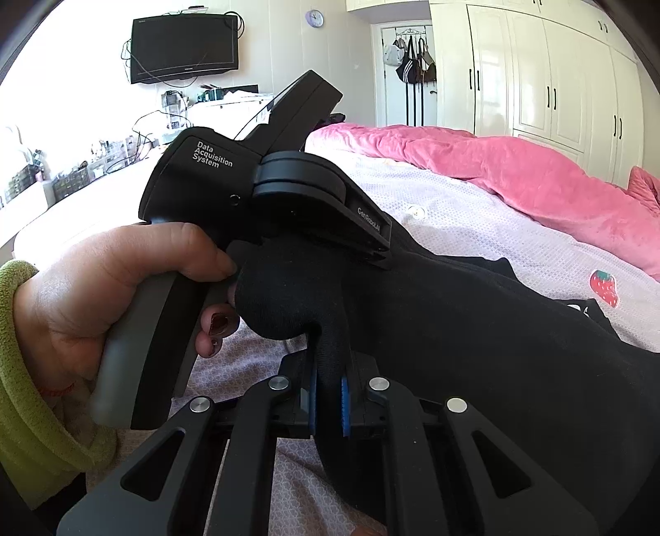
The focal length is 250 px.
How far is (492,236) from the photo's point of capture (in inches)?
11.50

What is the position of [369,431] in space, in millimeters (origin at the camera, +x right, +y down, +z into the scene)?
(13, 48, 64)

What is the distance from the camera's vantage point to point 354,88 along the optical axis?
2.42m

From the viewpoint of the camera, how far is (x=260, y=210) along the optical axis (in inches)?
3.88

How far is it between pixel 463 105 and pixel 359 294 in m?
2.64

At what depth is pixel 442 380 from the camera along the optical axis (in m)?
0.12

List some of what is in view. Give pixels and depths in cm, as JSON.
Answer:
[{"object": "garment", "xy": [516, 371], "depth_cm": 11.9}, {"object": "quilt", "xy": [516, 173], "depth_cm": 38.2}, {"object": "bed", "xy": [474, 231], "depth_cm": 30.3}]

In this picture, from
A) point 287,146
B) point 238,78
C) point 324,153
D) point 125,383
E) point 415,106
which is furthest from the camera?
point 415,106

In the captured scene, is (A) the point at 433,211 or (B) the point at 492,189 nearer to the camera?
(A) the point at 433,211

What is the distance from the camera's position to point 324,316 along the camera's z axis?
103 millimetres

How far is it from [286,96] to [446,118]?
8.730 feet

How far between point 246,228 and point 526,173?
0.53 m

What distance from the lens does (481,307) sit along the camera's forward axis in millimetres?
162

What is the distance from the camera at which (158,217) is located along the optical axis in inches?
3.49

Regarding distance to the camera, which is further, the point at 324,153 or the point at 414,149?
the point at 324,153

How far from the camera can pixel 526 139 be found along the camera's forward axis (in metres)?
1.58

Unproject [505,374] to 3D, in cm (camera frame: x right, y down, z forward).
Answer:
(11.1, 6.4, 12.0)

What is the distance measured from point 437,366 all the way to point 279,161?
0.13m
